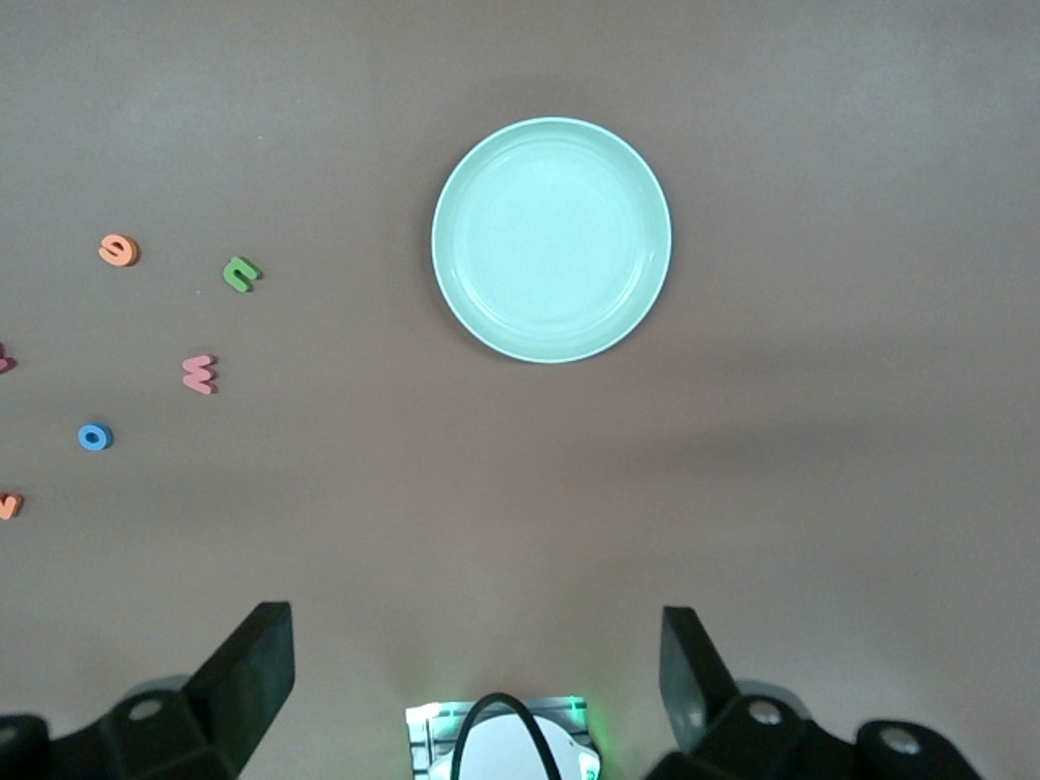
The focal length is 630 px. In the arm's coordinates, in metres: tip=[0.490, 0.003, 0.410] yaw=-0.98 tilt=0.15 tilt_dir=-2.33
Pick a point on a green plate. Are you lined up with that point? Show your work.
Green plate: pixel (551, 239)
Spot straight below the gripper: (491, 344)
Offset right in the picture ≈ 0.053 m
Offset up in the picture ≈ 0.087 m
Picture right, in the arm's axes = (cos(yaw), sin(yaw)) = (cos(-0.98), sin(-0.98)) = (0.557, -0.830)
Picture up, in the arm's axes = (-sin(yaw), cos(yaw)) = (0.830, 0.557)
Move = offset right * picture right + offset up * picture up = 0.053 * (0.557, -0.830) + 0.087 * (0.830, 0.557) = (0.102, 0.004) m
Goal = tip + move = (0.490, 0.003) + (0.102, 0.004) = (0.592, 0.007) m
Distance to move = sqrt(0.102^2 + 0.004^2) = 0.102 m
Lined up (within 0.02 m)? 0.102 >= 0.02, so no
